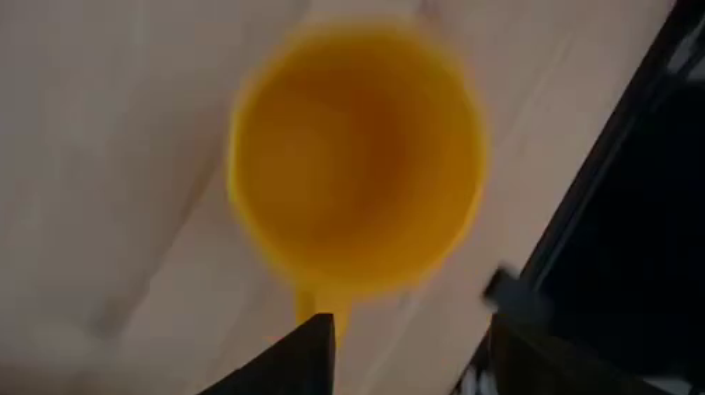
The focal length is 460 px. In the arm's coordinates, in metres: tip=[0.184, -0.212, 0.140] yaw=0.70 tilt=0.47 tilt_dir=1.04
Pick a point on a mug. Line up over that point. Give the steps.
Mug: at (356, 142)
Where the gripper would land: (274, 242)
Offset right in the picture ≈ 0.039 m
Offset up in the picture ≈ 0.052 m
Picture right, in the arm's axes = (cos(yaw), sin(yaw)) = (cos(0.70), sin(0.70)) = (0.765, 0.644)
Picture up, in the arm's axes = (-sin(yaw), cos(yaw)) = (-0.644, 0.765)
Move = offset right × picture right + offset up × picture up = 0.039 × (0.765, 0.644) + 0.052 × (-0.644, 0.765) = (-0.004, 0.065) m
Target = tip + move = (0.184, -0.212) + (-0.004, 0.065) = (0.180, -0.147) m
Distance to move = √((-0.004)² + 0.065²) = 0.065 m
Lined up before moving (within 0.02 m)? 0.065 ≥ 0.02, so no
